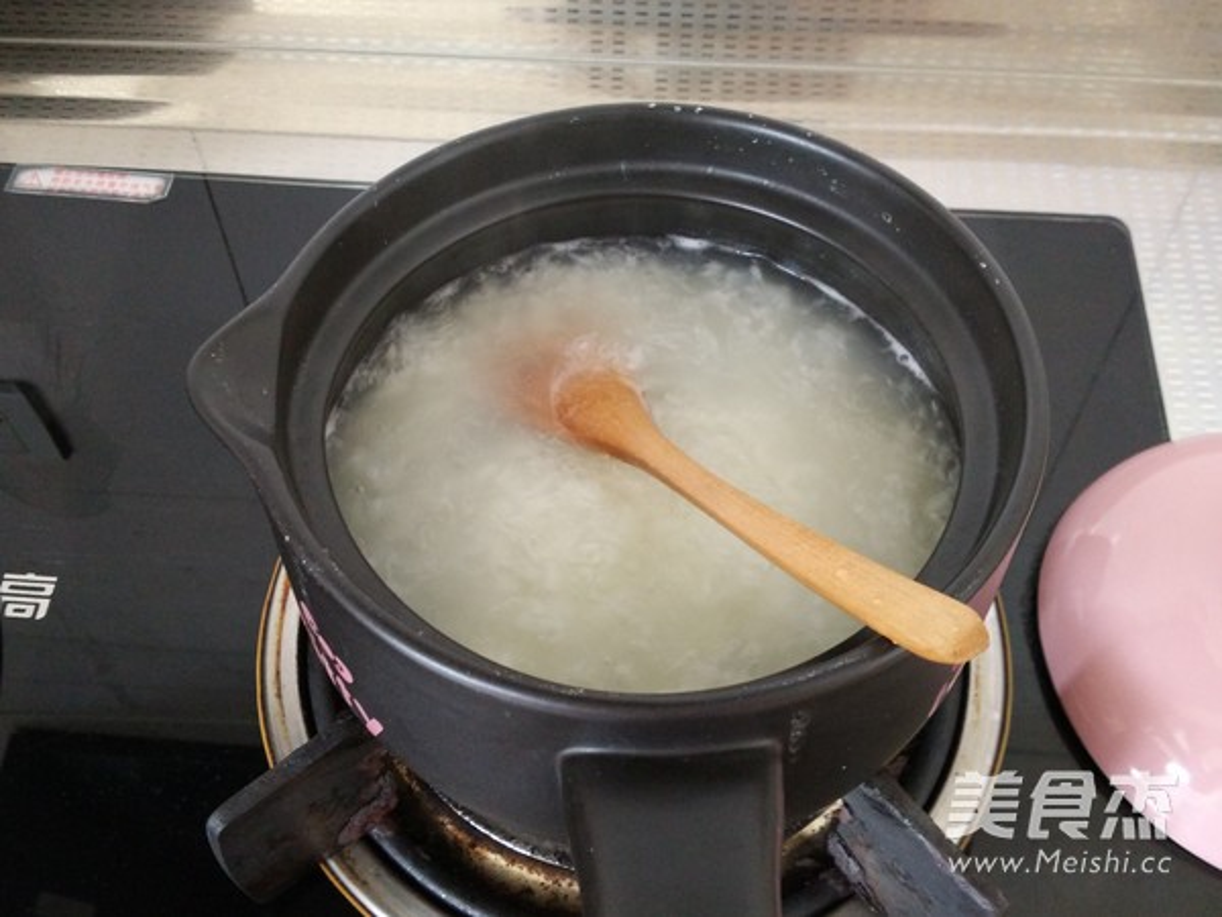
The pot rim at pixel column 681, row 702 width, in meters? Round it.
My estimate is 0.18 m.

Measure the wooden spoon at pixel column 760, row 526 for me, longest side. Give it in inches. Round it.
I'd put the wooden spoon at pixel column 760, row 526 at 6 in.

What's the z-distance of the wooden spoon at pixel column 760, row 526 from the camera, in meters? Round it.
Roughly 0.53 m.

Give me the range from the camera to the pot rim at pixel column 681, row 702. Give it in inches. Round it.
It's 18 in away.

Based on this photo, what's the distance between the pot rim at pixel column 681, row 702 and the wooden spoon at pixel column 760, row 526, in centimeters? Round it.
Close to 8 cm.

